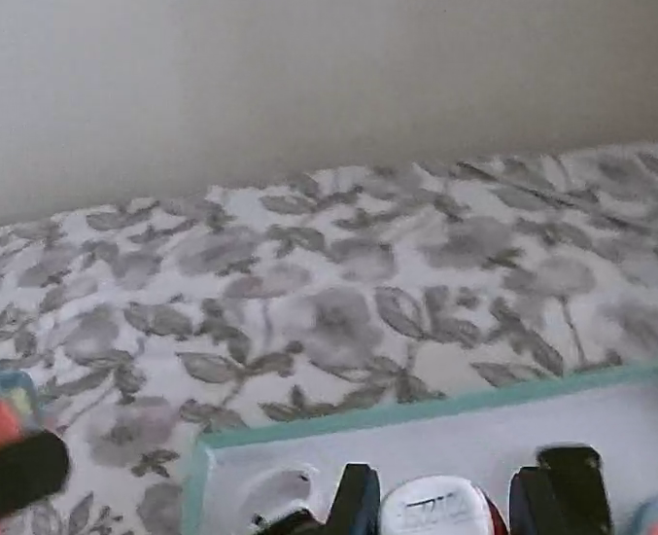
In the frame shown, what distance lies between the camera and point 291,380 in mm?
395

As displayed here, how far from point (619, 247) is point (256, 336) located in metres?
0.281

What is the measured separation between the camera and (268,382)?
15.66 inches

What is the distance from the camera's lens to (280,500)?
0.327 metres

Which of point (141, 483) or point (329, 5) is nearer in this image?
point (141, 483)

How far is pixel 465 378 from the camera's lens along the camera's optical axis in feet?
1.200

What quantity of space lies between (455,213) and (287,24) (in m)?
0.240

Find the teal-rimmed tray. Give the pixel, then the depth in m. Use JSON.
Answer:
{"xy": [657, 439], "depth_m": 0.292}

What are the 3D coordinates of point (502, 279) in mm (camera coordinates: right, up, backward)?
(125, -8, -420)

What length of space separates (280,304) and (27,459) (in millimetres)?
299

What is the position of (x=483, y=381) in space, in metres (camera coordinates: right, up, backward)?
(0.096, -0.071, -0.361)

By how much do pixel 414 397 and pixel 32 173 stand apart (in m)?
0.554

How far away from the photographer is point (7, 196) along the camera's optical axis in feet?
2.266

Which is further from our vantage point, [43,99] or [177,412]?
[43,99]

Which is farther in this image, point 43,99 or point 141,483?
point 43,99

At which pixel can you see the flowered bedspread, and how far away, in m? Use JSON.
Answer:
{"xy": [329, 302], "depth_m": 0.431}

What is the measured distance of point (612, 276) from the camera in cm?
39.8

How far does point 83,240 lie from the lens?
59.4 cm

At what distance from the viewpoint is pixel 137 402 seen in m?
0.412
